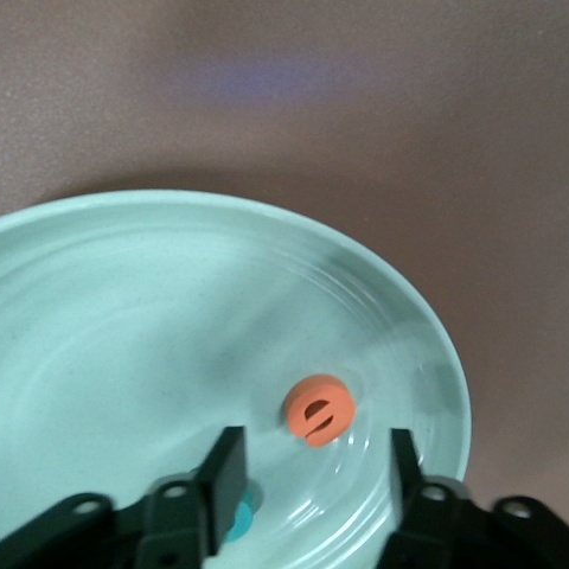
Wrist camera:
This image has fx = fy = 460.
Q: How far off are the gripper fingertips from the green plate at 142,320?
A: Estimated at 8 cm.
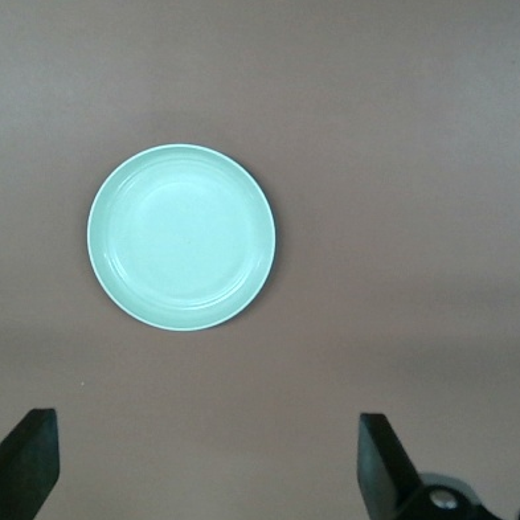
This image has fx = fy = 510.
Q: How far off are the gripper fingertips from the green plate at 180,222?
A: Estimated at 40 cm.
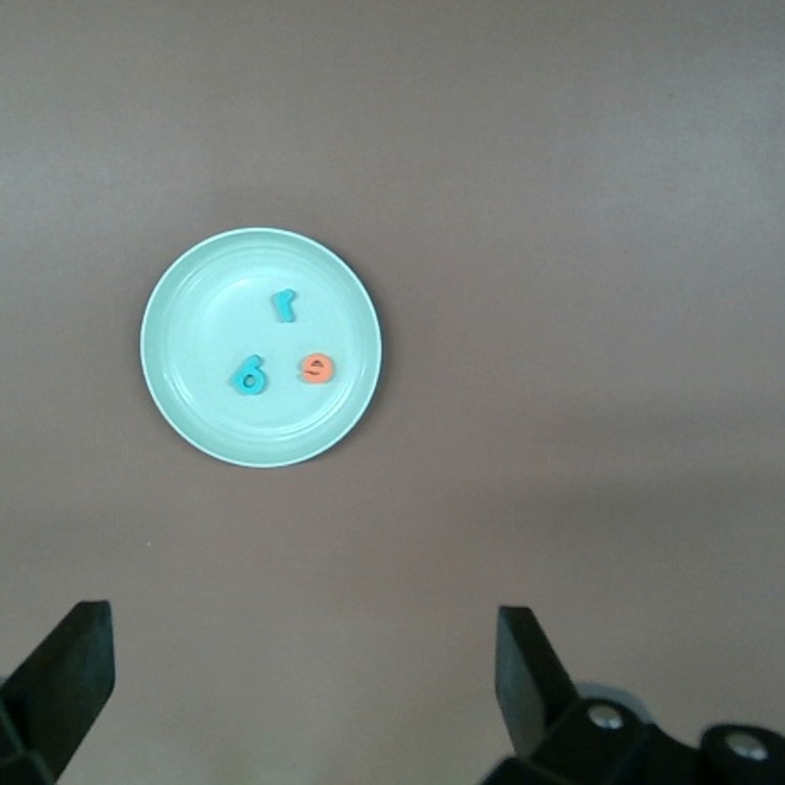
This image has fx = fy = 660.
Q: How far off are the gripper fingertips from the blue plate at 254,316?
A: Estimated at 41 cm.
